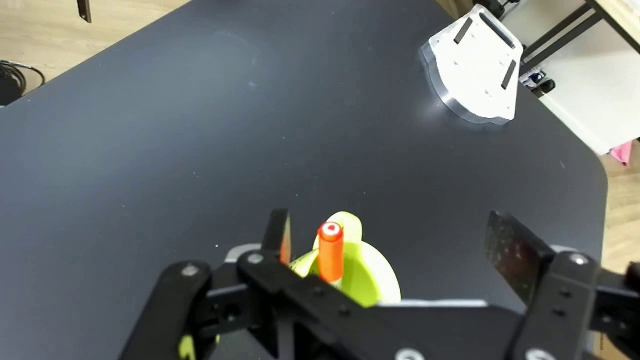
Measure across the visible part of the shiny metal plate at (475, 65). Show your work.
True size ≈ 19.1 cm
Edge pixels: (449, 25), (513, 118)
Size in pixels = √((513 − 449)² + (118 − 25)²) = 113 px
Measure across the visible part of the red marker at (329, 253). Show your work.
True size ≈ 1.8 cm
Edge pixels: (318, 253), (343, 253)
Size in pixels = 343 − 318 = 25 px
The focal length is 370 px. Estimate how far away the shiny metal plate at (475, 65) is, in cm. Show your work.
Distance from the camera = focal length × true size / size in pixels = 370 × 19.1 / 113 = 62.5 cm
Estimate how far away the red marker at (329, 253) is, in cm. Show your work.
Distance from the camera = focal length × true size / size in pixels = 370 × 1.8 / 25 = 26.6 cm
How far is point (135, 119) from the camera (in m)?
0.35
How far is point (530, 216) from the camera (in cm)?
55.9
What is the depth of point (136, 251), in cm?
30.9
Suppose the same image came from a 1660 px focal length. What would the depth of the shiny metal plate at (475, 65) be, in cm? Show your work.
Distance from the camera = focal length × true size / size in pixels = 1660 × 19.1 / 113 = 280.6 cm
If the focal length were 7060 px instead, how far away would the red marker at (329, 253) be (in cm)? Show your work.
Distance from the camera = focal length × true size / size in pixels = 7060 × 1.8 / 25 = 508.3 cm
